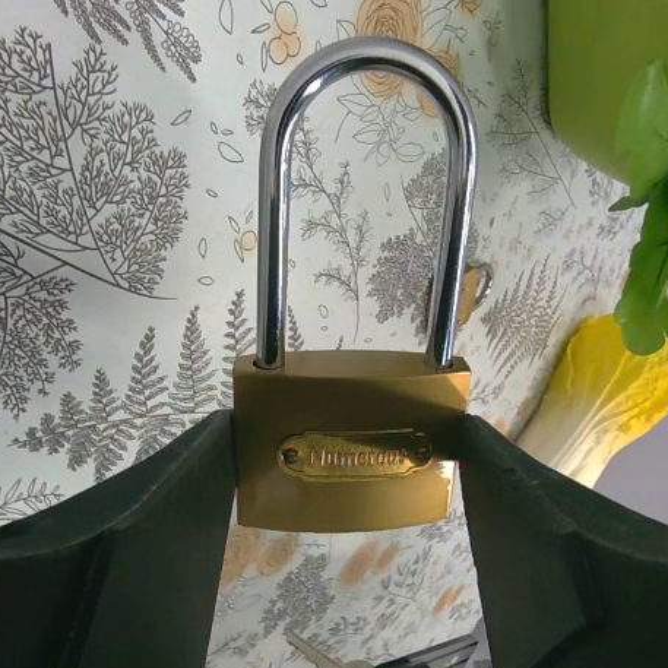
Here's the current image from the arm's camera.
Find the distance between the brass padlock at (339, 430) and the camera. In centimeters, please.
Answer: 14 cm.
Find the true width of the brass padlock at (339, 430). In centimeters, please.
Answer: 5 cm.
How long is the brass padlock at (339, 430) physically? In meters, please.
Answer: 0.11 m.
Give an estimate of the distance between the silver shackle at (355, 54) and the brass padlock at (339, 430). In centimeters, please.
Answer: 8 cm.
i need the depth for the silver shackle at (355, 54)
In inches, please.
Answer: 4 in.
